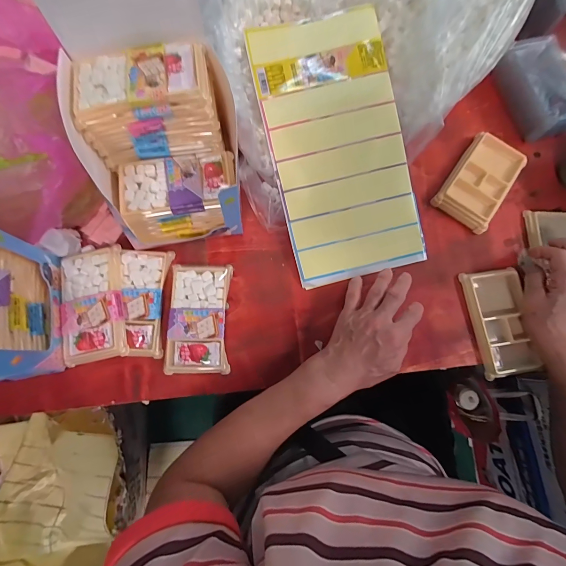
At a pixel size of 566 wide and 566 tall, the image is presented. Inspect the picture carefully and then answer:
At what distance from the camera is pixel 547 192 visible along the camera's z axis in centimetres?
47.3

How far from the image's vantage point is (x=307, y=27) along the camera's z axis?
41.2cm

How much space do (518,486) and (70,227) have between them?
3.817ft

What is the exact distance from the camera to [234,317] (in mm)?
412

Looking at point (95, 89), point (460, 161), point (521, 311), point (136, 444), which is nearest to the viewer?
point (95, 89)

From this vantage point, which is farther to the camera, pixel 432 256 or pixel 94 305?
pixel 432 256

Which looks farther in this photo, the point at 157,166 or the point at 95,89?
the point at 157,166

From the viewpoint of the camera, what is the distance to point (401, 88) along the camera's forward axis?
0.420 meters

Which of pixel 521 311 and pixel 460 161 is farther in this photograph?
pixel 460 161

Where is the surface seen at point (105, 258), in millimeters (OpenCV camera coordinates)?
(-222, -31, 395)

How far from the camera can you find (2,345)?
0.313 m

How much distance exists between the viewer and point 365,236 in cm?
46.5

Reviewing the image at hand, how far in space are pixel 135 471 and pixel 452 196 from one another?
94.6 cm

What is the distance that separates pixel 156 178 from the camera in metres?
0.375

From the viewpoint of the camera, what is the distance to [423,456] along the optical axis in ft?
1.311

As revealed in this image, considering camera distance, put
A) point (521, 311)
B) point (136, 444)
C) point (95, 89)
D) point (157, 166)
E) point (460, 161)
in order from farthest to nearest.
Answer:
point (136, 444), point (460, 161), point (521, 311), point (157, 166), point (95, 89)

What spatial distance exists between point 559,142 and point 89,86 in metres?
0.632

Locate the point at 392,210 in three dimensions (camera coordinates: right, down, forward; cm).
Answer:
(15.4, -10.2, 44.6)

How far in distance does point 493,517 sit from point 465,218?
1.148 ft

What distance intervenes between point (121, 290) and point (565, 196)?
2.086 feet

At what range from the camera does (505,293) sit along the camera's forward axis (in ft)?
1.427

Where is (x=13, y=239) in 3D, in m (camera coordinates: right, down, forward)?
(-0.289, -0.046, 0.341)

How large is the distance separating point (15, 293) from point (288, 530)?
35.9 cm
